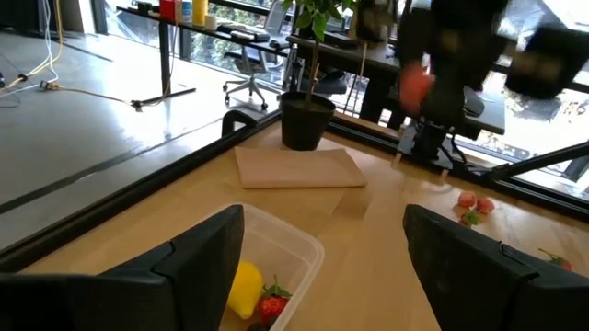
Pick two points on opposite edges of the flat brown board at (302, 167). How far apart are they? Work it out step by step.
True size ≈ 23.8 cm
Opposite edges: (237, 167), (358, 167)
Apparent size = 358 − 237 = 121 px
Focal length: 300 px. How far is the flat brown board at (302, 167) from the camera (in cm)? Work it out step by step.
Depth = focal length × true size / apparent size = 300 × 23.8 / 121 = 59.0 cm
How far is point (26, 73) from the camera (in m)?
2.52
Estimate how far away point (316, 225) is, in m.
0.44
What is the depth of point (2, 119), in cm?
191.1
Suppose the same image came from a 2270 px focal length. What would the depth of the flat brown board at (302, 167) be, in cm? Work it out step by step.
Depth = focal length × true size / apparent size = 2270 × 23.8 / 121 = 446.5 cm
